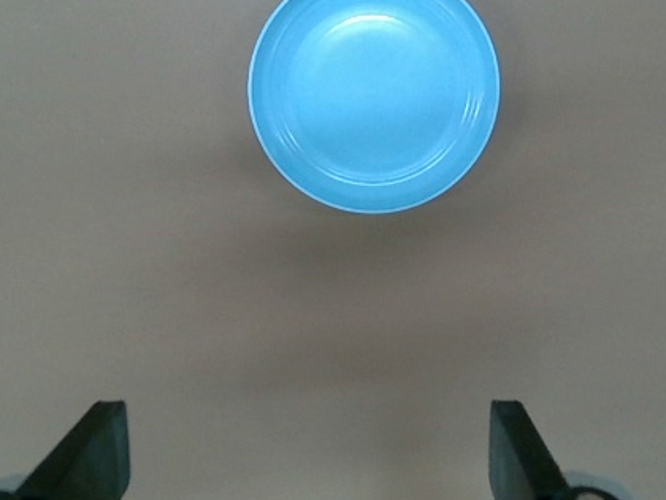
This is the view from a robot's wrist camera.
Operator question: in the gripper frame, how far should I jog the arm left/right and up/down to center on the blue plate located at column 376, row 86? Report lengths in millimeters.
It's 32 mm right and 109 mm up.

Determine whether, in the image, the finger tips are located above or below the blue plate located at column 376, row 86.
In the image, the finger tips are below the blue plate located at column 376, row 86.

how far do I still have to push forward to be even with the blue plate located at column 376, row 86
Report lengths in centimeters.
Roughly 35 cm ahead of the tips.

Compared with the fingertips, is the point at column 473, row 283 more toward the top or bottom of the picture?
The point at column 473, row 283 is nearer the top of the picture than the fingertips.

